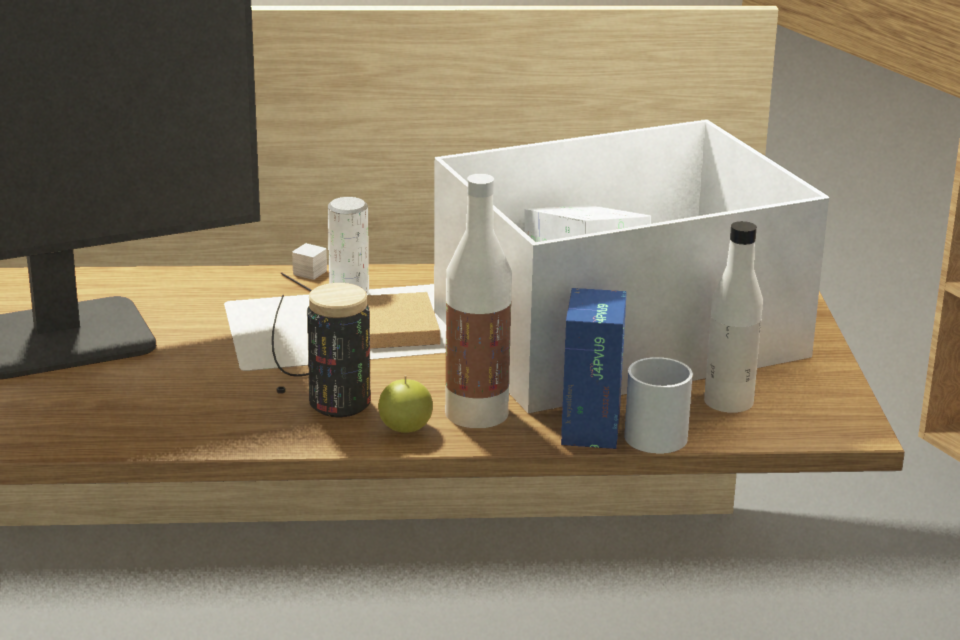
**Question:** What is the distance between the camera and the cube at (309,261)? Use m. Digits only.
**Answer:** 2.50

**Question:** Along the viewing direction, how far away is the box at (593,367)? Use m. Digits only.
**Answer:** 2.05

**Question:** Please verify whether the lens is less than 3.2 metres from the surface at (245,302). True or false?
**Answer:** true

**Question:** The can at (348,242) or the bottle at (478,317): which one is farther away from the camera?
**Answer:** can

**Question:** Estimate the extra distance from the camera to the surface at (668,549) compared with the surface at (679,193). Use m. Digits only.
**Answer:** 0.59

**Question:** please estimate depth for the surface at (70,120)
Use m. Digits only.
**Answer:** 2.21

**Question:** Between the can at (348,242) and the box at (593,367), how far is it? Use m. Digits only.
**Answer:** 0.48

